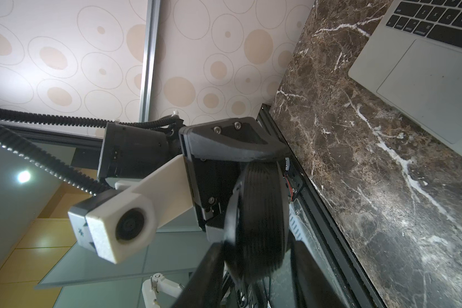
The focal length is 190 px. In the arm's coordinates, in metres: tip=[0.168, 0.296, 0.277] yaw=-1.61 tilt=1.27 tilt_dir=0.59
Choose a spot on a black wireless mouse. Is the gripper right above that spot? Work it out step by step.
Black wireless mouse: pixel (259, 210)
Where the gripper would land: (274, 251)
Offset right in the image ≈ -0.002 m
Offset up in the image ≈ 0.019 m
Image right, in the arm's axes = (cos(yaw), sin(yaw)) = (cos(-1.61), sin(-1.61)) = (-0.039, -0.999)
Image up, in the arm's axes = (-sin(yaw), cos(yaw)) = (0.999, -0.039)
Move = offset right × image right + offset up × image up = -0.002 × (-0.039, -0.999) + 0.019 × (0.999, -0.039) = (0.019, 0.001) m
Goal = tip + move = (0.168, 0.296) + (0.019, 0.001) = (0.187, 0.297) m
Length of the move = √(0.019² + 0.001²) = 0.019 m
Lined up (within 0.02 m)? 0.019 < 0.02, so yes
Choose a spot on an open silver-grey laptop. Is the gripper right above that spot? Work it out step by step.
Open silver-grey laptop: pixel (440, 88)
Where the gripper would land: (274, 251)
Offset right in the image ≈ 0.032 m
Offset up in the image ≈ 0.173 m
Image right, in the arm's axes = (cos(yaw), sin(yaw)) = (cos(-1.61), sin(-1.61)) = (-0.039, -0.999)
Image up, in the arm's axes = (-sin(yaw), cos(yaw)) = (0.999, -0.039)
Move = offset right × image right + offset up × image up = 0.032 × (-0.039, -0.999) + 0.173 × (0.999, -0.039) = (0.172, -0.039) m
Goal = tip + move = (0.168, 0.296) + (0.172, -0.039) = (0.340, 0.257) m
Length of the move = √(0.172² + (-0.039)²) = 0.176 m
Lined up (within 0.02 m)? 0.176 ≥ 0.02, so no
